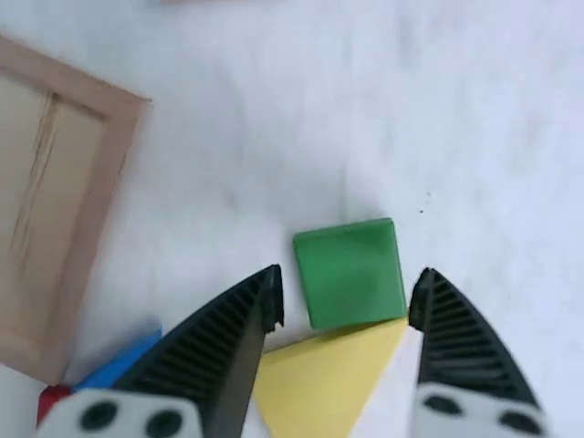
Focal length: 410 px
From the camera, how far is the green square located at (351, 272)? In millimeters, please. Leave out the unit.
151

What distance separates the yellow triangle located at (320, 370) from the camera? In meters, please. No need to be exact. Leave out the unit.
0.16

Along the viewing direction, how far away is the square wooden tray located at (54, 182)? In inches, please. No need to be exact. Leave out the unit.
6

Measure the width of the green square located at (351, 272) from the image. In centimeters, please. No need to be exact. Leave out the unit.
4

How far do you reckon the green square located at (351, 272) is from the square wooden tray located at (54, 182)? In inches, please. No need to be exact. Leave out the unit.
5

